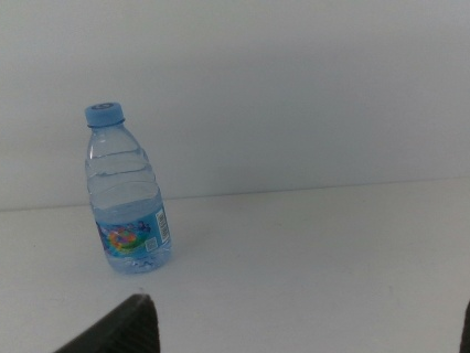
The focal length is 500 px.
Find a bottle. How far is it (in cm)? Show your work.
Location: (123, 186)
Opposite edges: (98, 104), (146, 271)
Apparent span = sqrt((146 - 98)^2 + (271 - 104)^2) = 174 px
Physical span: about 16.9 cm
Depth = focal length * physical span / apparent span = 500 * 16.9 / 174 = 48.6 cm
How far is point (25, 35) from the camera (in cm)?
58.2
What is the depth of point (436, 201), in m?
0.60
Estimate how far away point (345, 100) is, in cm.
60.5
